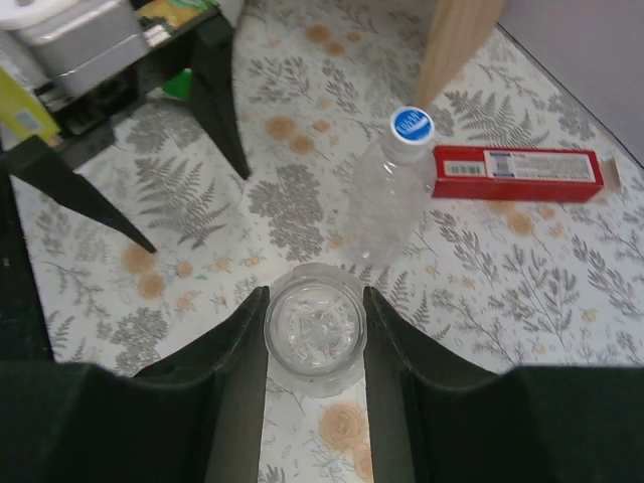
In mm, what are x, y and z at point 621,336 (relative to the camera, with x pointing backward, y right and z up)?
(-406, 311, -94)

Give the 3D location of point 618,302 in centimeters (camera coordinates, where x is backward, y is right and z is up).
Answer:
(-42.0, 31.8, -6.1)

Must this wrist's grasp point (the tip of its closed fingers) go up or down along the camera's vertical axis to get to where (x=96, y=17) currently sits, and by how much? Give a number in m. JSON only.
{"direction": "up", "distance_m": 0.107}

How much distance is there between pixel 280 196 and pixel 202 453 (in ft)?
1.402

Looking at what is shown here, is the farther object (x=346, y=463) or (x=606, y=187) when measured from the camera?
(x=606, y=187)

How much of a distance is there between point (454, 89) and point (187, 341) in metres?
0.470

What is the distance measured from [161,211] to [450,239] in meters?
0.342

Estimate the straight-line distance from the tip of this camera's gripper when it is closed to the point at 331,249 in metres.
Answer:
0.302

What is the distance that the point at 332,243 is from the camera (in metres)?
0.454

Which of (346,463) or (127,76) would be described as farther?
(346,463)

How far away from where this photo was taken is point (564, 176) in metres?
0.438

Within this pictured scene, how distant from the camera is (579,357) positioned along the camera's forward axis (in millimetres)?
398

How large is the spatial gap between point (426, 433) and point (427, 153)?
9.51 inches

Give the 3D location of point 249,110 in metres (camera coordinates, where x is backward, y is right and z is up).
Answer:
(-0.532, -0.099, 0.183)

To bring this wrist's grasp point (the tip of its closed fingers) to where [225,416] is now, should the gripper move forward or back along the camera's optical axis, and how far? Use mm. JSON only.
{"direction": "back", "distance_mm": 78}

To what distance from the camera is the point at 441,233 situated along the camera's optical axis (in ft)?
1.495

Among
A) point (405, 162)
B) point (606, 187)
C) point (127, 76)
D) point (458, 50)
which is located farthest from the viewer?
point (458, 50)

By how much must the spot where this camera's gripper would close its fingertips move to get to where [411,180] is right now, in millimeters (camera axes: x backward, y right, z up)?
(-139, 66, 67)

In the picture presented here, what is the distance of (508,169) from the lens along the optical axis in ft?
1.447

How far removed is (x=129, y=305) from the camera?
429mm

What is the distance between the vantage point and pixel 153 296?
1.419 feet

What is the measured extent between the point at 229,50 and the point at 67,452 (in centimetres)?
24.9

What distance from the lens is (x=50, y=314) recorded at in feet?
1.398

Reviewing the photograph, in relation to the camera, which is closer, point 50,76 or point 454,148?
point 50,76

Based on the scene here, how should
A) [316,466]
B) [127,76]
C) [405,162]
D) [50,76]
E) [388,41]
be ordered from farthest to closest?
[388,41] > [316,466] > [405,162] > [127,76] > [50,76]

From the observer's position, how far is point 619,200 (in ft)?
1.539

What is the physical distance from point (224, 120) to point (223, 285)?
209 mm
